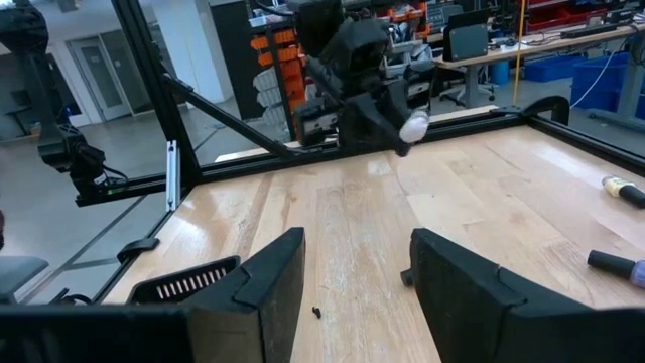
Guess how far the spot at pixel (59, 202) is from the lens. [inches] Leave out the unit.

132

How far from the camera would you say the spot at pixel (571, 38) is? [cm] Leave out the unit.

211

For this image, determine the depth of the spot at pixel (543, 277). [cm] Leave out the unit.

31

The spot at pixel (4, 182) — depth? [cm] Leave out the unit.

416

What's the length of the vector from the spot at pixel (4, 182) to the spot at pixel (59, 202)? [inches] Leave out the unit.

64

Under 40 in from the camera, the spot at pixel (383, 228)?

Yes

